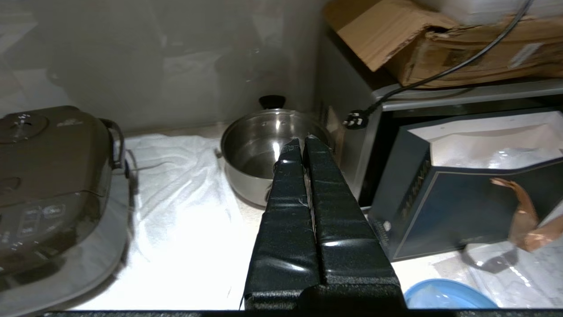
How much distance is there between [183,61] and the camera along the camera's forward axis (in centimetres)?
68.7

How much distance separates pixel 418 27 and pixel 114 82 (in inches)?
26.04

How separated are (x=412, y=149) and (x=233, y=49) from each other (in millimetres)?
475

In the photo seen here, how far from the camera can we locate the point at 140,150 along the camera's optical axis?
74.3 cm

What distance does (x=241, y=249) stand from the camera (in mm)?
557

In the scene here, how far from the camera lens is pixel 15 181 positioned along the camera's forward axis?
0.431 meters

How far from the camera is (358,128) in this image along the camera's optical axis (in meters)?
0.471

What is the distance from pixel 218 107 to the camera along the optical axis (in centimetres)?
79.3

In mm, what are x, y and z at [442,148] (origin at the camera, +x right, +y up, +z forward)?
(228, 14, 404)

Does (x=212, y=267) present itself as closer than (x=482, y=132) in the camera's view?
No

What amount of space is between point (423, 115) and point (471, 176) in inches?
4.44

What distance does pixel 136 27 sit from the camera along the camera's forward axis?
2.036ft

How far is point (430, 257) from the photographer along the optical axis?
559 millimetres

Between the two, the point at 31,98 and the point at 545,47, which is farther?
the point at 31,98

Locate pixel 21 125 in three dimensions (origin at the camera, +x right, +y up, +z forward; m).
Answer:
(-0.461, 0.058, 0.511)

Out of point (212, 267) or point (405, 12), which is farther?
point (212, 267)

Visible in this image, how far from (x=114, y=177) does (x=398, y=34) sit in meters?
0.533

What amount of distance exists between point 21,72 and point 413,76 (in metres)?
0.804

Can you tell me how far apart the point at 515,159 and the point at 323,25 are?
48.0 cm

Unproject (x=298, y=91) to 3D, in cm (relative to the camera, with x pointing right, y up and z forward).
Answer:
(4.6, 18.4, 80.1)

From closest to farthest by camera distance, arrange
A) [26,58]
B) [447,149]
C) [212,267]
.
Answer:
[447,149]
[212,267]
[26,58]

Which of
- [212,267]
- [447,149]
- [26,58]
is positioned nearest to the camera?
[447,149]

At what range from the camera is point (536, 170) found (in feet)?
1.349
